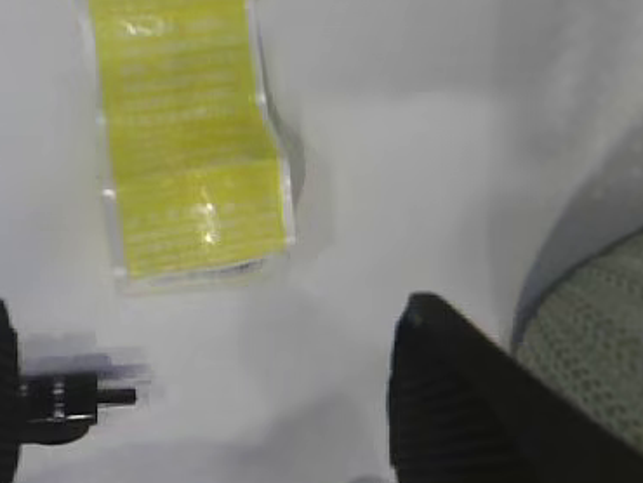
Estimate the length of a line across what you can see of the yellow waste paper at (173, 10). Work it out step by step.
Physical span ~ 3.5 cm
Endpoints: (88, 21), (249, 2)
Apparent span = sqrt((249 - 88)**2 + (21 - 2)**2) = 162 px
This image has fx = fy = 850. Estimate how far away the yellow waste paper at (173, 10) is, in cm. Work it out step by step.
Distance from the camera = focal length * physical span / apparent span = 850 * 3.5 / 162 = 18.4 cm
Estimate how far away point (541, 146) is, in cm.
20.6
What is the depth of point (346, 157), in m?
0.20
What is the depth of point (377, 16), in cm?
19.3
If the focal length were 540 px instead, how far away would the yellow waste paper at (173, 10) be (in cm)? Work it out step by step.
Distance from the camera = focal length * physical span / apparent span = 540 * 3.5 / 162 = 11.7 cm
